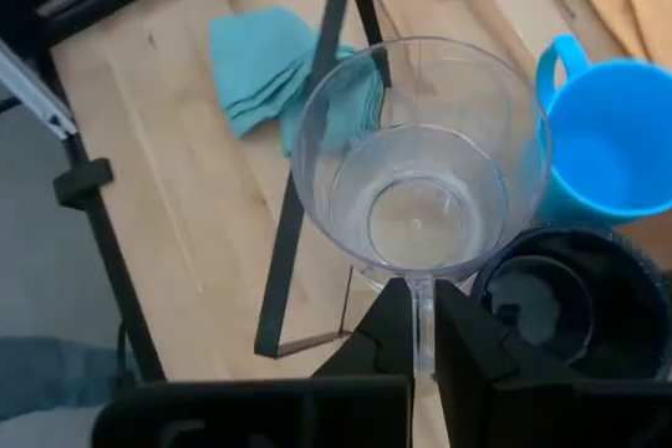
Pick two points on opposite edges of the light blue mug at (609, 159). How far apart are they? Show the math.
Actual span ≈ 8.8 cm
Edges: (590, 213), (644, 62)
Span in pixels = √((644 - 590)² + (213 - 62)²) = 160 px
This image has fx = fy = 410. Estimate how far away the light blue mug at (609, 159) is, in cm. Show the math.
Depth = focal length × actual span / span in pixels = 410 × 8.8 / 160 = 22.6 cm
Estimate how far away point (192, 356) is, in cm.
36.2
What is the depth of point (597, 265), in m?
0.24
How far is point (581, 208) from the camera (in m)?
0.22
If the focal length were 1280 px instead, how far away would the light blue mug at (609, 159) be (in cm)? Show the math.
Depth = focal length × actual span / span in pixels = 1280 × 8.8 / 160 = 70.4 cm
